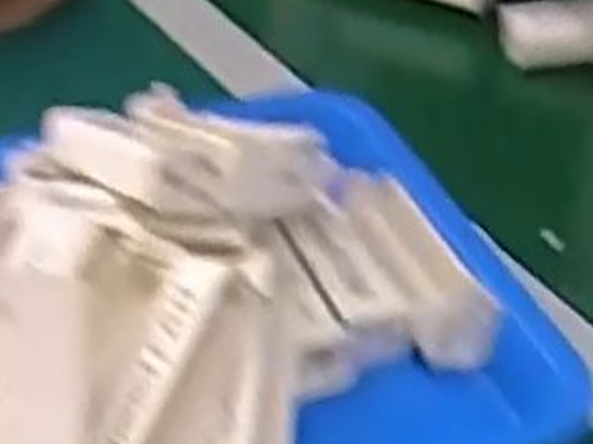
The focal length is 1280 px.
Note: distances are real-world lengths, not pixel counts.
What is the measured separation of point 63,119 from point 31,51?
192 mm

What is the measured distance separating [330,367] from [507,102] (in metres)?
0.389

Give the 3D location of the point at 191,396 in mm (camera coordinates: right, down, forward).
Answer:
(-38, 62, 468)

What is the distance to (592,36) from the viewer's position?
75.5cm

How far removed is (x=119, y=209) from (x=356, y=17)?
0.362 metres

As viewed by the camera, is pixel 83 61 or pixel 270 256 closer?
pixel 270 256

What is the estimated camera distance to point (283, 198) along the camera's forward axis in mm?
563

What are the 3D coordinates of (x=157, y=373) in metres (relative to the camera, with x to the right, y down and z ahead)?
(-0.050, 0.054, 0.470)

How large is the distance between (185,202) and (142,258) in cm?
3.1

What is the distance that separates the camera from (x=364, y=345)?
1.747 feet

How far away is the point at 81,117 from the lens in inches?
23.12

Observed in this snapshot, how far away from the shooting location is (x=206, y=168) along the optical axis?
21.16 inches

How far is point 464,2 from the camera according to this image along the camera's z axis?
2.612 feet

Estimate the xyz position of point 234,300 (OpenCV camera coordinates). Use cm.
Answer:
(-2.3, 3.0, 49.4)

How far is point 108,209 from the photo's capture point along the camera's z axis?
538 mm

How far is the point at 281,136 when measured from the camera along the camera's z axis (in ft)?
1.824

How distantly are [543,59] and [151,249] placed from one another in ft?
1.088

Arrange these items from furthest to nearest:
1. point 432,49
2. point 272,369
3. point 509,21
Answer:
point 432,49 > point 509,21 > point 272,369

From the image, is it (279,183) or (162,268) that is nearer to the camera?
(162,268)

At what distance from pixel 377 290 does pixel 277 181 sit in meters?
0.064

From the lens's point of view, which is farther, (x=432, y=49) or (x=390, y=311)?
(x=432, y=49)

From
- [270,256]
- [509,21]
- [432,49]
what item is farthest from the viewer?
[432,49]

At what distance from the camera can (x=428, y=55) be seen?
860mm
